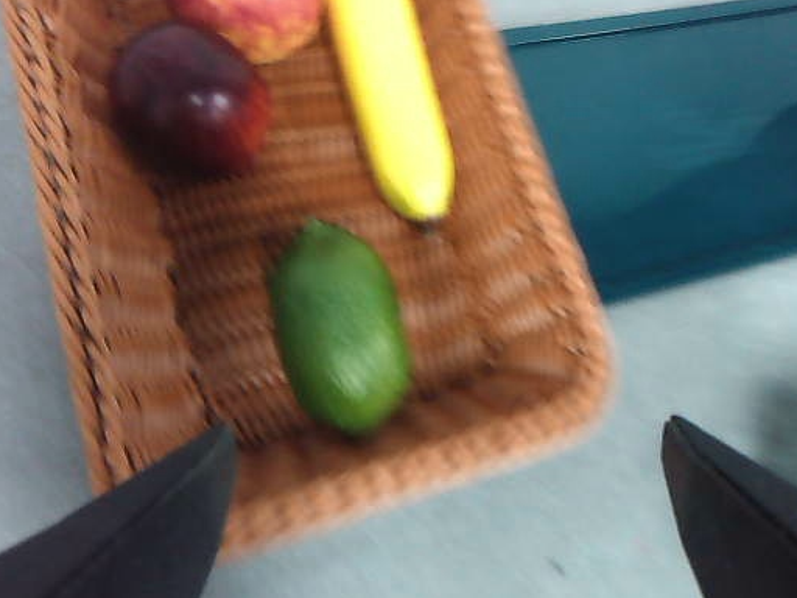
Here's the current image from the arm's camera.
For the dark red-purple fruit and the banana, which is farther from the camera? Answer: the banana
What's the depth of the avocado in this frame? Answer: ~26.4 cm
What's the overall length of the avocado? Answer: ~8.7 cm
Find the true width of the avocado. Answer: ~5.0 cm
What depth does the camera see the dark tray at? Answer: ~40.8 cm
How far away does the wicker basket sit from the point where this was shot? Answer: ~28.4 cm
